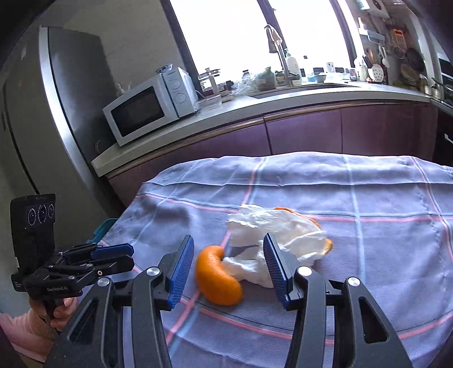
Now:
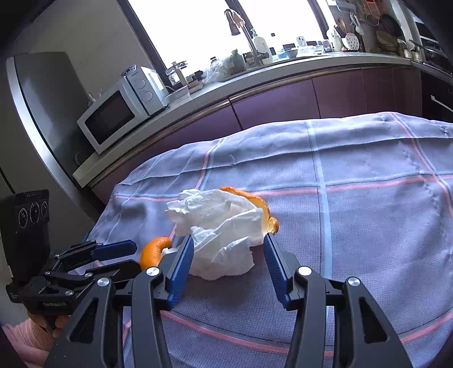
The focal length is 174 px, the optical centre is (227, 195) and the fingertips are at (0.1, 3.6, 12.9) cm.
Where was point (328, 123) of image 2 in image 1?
[361, 160]
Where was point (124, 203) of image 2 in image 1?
[161, 204]
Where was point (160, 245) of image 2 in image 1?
[217, 254]
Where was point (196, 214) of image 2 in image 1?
[264, 229]
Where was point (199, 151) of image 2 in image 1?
[244, 166]
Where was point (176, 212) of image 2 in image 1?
[241, 224]
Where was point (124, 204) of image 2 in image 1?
[160, 205]
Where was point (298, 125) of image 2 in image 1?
[336, 159]
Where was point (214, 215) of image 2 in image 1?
[281, 232]
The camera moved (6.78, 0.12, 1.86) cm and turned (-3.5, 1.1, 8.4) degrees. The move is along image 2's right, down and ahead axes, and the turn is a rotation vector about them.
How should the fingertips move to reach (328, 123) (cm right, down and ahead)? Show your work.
Same point in image 1: (361, 160)
Lens distortion: too large to triangulate
Depth ≈ 22.3 cm
Right of the camera ≈ 15.9 cm
Down from the camera ≈ -11.4 cm
From the fingertips = (right, down, depth) - fingertips = (15.9, -11.4, 22.3) - (0.1, 3.6, 12.9) = (15.8, -15.0, 9.4) cm
Between the fingers? no
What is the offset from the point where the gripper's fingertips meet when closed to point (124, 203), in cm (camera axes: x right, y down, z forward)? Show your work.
Same point in image 1: (161, 204)
Lens distortion: too large to triangulate
Depth ≈ 30.0 cm
Right of the camera ≈ -20.2 cm
Down from the camera ≈ 1.6 cm
From the fingertips = (right, down, depth) - fingertips = (-20.2, 1.6, 30.0) - (0.1, 3.6, 12.9) = (-20.3, -2.0, 17.1) cm
Between the fingers? no
